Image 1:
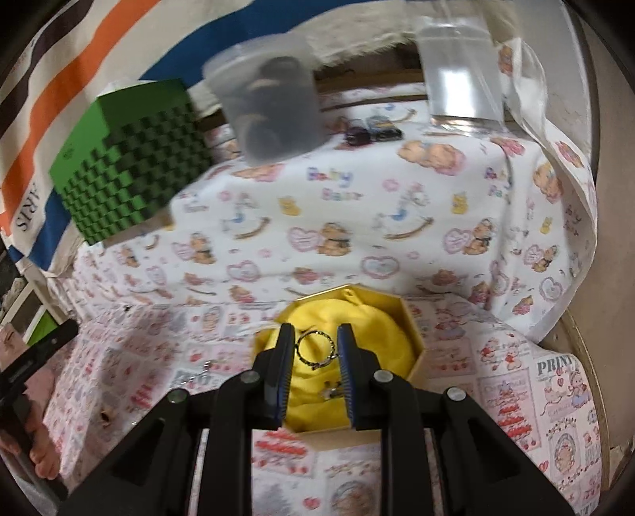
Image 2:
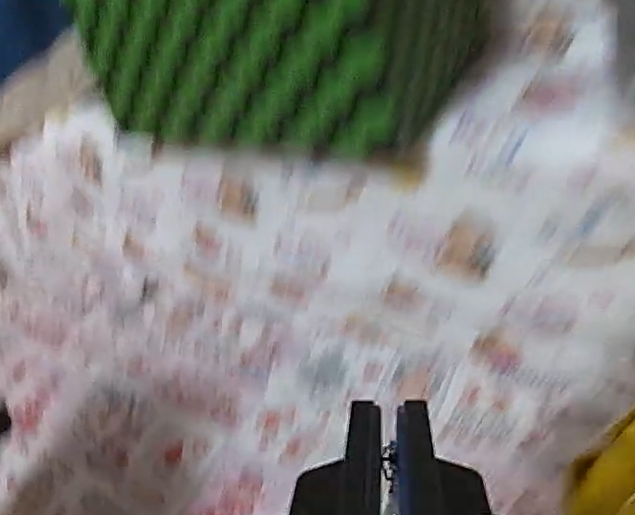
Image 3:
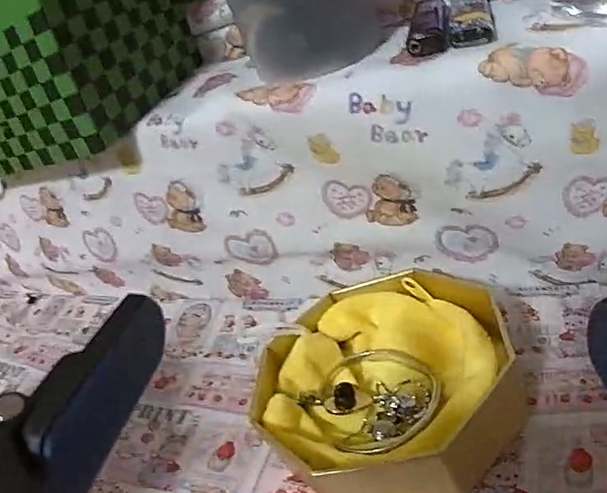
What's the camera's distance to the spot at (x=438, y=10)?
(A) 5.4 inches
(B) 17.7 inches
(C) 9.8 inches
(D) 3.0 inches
C
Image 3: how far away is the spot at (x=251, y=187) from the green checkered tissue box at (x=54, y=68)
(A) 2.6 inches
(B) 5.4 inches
B
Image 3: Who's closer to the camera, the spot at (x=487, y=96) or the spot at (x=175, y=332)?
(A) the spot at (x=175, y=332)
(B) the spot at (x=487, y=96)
B
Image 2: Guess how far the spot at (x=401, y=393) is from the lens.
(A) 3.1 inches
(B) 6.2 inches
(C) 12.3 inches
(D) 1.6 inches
C
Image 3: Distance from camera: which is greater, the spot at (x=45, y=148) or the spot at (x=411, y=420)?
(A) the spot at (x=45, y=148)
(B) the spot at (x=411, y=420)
A
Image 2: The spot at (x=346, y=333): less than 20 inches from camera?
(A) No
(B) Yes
B
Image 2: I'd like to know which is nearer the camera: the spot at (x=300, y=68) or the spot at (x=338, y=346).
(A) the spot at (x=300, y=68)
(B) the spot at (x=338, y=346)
A
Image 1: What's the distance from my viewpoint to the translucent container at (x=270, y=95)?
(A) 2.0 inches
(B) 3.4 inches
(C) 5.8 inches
C
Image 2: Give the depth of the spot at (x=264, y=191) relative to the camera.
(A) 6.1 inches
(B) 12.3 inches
B
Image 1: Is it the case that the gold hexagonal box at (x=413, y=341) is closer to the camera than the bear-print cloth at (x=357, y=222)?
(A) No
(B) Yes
B
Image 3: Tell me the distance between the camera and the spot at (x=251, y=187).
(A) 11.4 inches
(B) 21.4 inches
A
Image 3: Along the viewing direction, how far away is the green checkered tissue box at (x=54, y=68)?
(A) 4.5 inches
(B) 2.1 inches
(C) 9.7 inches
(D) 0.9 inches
C
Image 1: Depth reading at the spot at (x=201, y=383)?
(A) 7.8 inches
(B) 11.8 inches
A
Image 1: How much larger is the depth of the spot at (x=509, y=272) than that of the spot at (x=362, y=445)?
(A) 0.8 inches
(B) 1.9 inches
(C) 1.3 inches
C
